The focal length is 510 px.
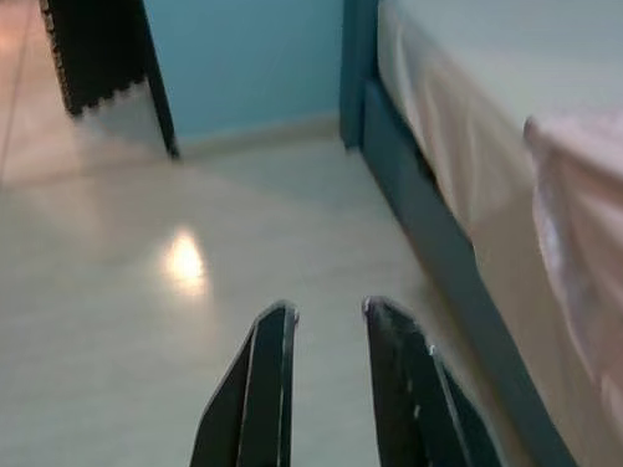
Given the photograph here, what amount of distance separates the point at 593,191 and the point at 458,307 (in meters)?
0.504

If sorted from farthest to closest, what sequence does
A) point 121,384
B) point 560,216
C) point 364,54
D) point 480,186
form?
point 364,54, point 121,384, point 480,186, point 560,216

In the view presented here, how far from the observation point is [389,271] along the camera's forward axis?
107.9 cm

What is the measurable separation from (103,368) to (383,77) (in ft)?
2.544

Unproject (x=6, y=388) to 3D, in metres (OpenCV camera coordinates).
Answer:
(-0.551, 0.280, 0.906)

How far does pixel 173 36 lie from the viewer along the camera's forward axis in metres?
1.039

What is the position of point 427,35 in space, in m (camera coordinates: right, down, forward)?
(0.196, -0.337, 0.873)

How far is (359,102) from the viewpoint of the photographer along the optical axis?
118.7 centimetres

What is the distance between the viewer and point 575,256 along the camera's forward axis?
525 millimetres

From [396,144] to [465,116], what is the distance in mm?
265

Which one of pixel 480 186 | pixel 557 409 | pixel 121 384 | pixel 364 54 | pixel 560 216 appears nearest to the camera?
pixel 560 216

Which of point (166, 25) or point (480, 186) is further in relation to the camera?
point (166, 25)

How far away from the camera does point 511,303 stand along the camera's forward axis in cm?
69.9

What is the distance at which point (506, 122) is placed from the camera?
0.707 metres

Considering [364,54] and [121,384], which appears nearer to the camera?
[121,384]

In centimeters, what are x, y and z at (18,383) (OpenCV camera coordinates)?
(-53.4, 27.3, 91.3)

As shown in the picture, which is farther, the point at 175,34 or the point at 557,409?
the point at 175,34

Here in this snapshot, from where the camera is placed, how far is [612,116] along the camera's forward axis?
480 millimetres

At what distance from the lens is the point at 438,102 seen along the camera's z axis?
836 mm

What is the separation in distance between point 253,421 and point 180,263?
1052 mm

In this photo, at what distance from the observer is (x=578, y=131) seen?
474 mm

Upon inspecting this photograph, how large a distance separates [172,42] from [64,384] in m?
0.701

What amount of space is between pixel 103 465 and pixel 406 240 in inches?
28.69
